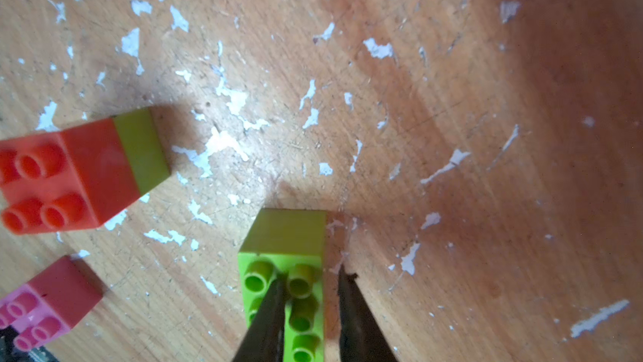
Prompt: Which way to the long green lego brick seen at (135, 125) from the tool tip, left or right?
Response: Left, that's it.

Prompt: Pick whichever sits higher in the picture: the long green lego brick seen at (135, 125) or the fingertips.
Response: The long green lego brick seen at (135, 125) is higher in the picture.

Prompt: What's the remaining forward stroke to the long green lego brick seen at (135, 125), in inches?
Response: Approx. 1.3 inches.

